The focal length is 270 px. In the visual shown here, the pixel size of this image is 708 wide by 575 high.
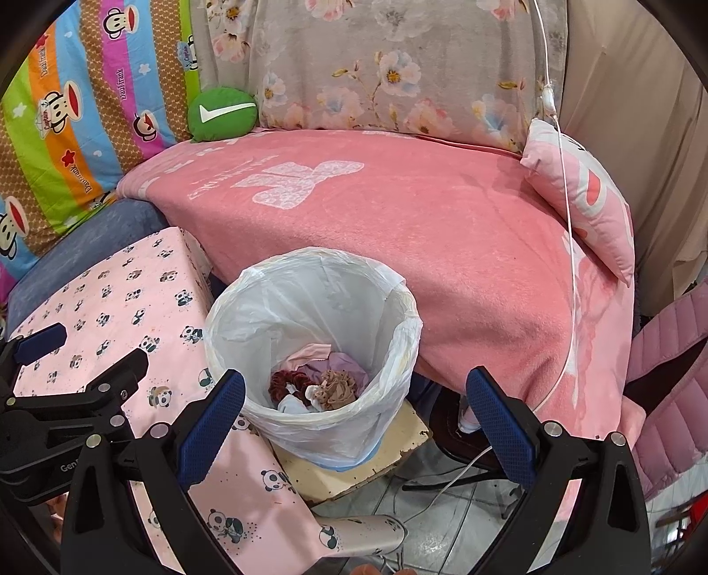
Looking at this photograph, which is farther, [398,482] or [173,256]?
[398,482]

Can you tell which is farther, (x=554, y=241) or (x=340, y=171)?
(x=340, y=171)

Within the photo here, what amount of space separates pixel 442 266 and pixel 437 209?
0.15 m

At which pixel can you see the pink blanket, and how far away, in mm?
(421,230), 383 mm

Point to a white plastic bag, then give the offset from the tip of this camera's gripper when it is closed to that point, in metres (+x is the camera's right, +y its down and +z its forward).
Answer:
(266, 301), offset (-0.131, -0.031, 0.255)

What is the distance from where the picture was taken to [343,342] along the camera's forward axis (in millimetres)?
469

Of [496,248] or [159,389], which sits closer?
[159,389]

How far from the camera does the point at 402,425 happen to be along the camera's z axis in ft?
1.47

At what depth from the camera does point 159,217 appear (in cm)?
69.0

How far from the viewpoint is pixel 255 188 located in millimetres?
495

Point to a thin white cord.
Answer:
(571, 239)

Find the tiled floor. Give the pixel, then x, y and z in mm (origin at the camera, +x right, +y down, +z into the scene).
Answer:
(443, 522), at (286, 733, 637)

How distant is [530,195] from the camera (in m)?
0.48

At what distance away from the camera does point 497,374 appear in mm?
315

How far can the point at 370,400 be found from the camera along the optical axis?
0.735 ft

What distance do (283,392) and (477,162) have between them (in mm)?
702

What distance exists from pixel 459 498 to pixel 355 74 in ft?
4.90

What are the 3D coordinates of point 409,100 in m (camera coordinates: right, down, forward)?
(0.178, -0.648, 0.717)

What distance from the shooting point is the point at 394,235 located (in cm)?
37.4

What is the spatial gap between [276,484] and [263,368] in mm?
249

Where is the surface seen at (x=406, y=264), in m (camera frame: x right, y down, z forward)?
(0.064, -0.042, 0.340)
